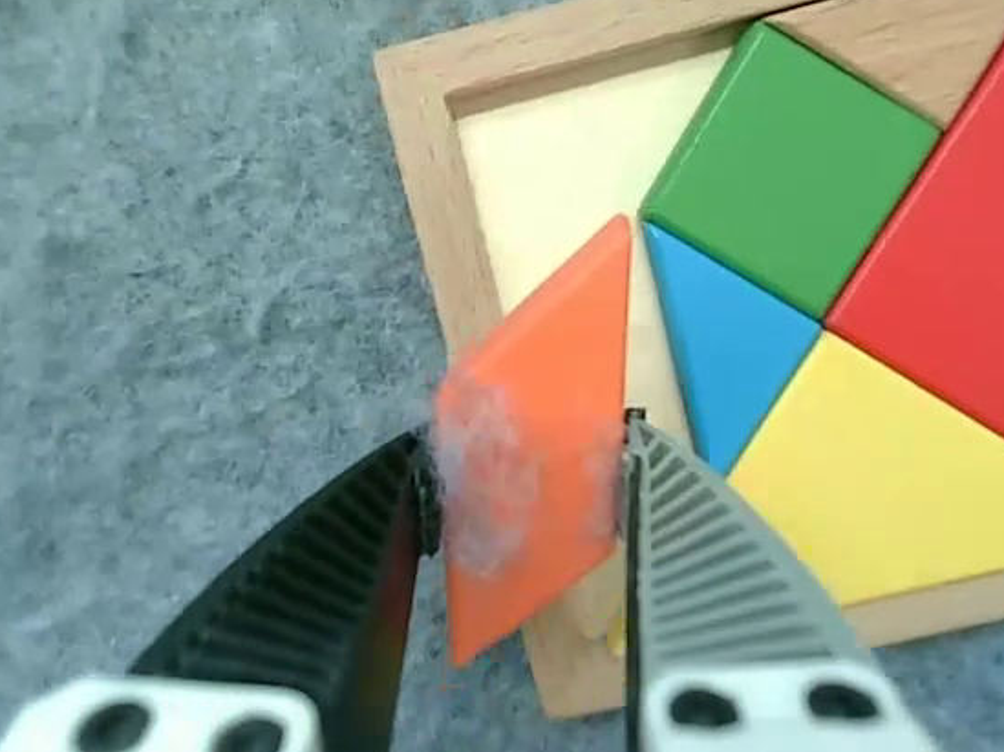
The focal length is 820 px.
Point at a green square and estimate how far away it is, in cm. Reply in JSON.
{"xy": [789, 163], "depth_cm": 13.3}
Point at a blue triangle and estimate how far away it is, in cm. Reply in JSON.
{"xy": [723, 344], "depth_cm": 13.8}
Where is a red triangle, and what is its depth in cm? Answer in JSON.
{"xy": [990, 253], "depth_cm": 13.5}
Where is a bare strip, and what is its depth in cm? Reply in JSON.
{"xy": [551, 163], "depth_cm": 14.1}
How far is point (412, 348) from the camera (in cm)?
14.8
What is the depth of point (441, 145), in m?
0.135
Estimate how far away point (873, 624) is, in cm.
14.6
